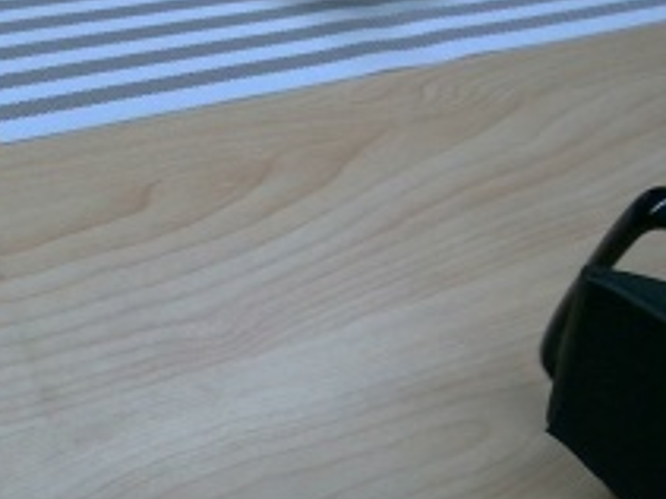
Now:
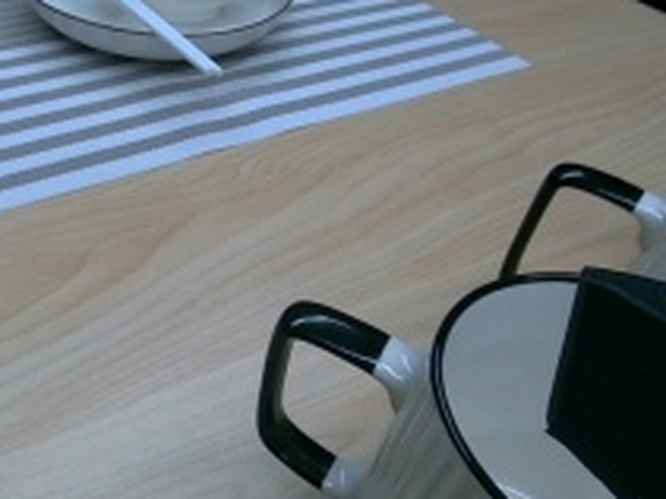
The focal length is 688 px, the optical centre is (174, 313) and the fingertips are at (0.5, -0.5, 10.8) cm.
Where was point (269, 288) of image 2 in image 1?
[479, 215]
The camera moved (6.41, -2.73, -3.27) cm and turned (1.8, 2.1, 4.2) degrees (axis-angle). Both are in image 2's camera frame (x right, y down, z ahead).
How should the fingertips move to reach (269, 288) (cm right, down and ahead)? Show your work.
Same point in image 1: (479, 215)
Lens distortion: small
Corrected for the turn = (479, 215) rotated by (-1.8, -2.1, -4.2) degrees = (441, 218)
Disparity in x = 441 - 269 = 172 px
Pixels from centre = 441 - 174 = 267 px
Depth = (focal length · move right - pixels from centre · move ahead) / disparity = (688 · 6.41 - 267 · (-3.27)) / 172 = (4410.08 - (-873.09)) / 172 = 5283.17 / 172 = 30.7 cm
Right of the camera = (x - centre x) · depth / focal length = (269 - 174) · 30.7 / 688 = 4.2 cm
Down from the camera = (y - centre y) · depth / focal length = (288 - 313) · 30.7 / 688 = -1.1 cm
From the fingertips = (right, down, depth) - fingertips = (4.2, -1.1, 30.7) - (0.5, -0.5, 10.8) = (3.7, -0.6, 19.9) cm
Is that point where the fingertips would close? no
